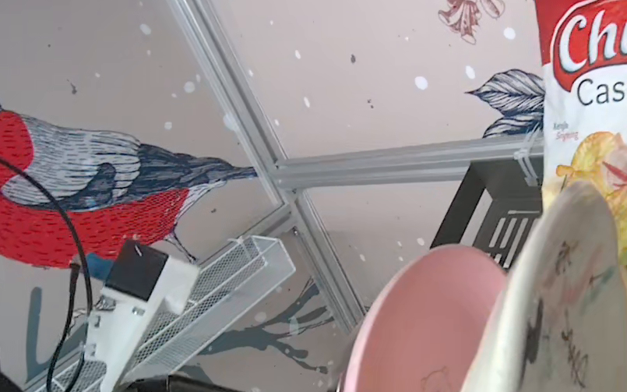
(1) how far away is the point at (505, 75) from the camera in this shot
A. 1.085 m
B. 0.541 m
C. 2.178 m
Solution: B.
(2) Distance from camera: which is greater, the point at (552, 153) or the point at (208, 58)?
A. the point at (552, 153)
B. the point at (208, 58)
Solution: B.
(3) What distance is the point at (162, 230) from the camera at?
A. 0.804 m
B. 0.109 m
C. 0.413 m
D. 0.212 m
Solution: A.
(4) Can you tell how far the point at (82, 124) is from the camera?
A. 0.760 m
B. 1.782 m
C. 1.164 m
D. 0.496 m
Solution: A.
